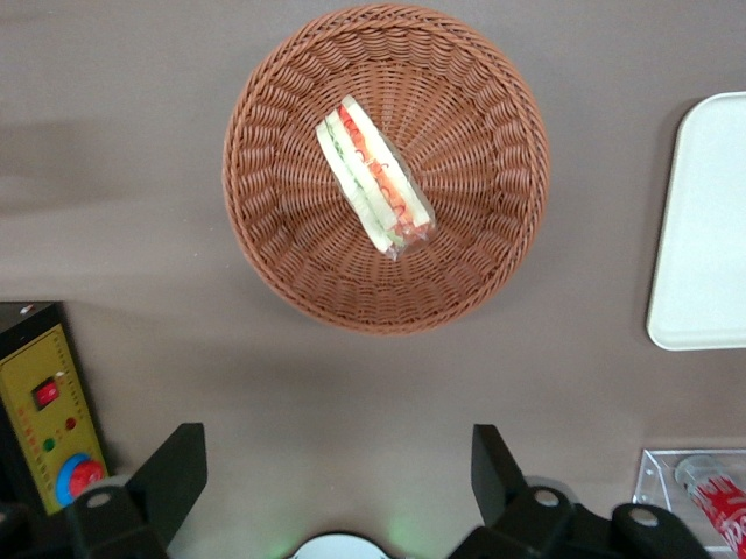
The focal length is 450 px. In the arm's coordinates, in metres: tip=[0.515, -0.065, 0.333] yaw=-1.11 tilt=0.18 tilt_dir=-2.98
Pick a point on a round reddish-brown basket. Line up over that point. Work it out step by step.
Round reddish-brown basket: pixel (438, 90)
Going straight down, the gripper lands at: (379, 230)
Error right in the image ≈ 0.057 m
Error up in the image ≈ 0.135 m
Image right, in the arm's axes = (cos(yaw), sin(yaw)) = (cos(-1.11), sin(-1.11)) = (0.445, -0.896)
Image up, in the arm's axes = (-sin(yaw), cos(yaw)) = (0.896, 0.445)
Move = error right × image right + error up × image up = 0.057 × (0.445, -0.896) + 0.135 × (0.896, 0.445) = (0.146, 0.009) m
Goal = tip + move = (0.515, -0.065) + (0.146, 0.009) = (0.661, -0.056) m
Distance to move = √(0.146² + 0.009²) = 0.146 m
Lined up already (within 0.02 m)? 0.146 ≥ 0.02, so no
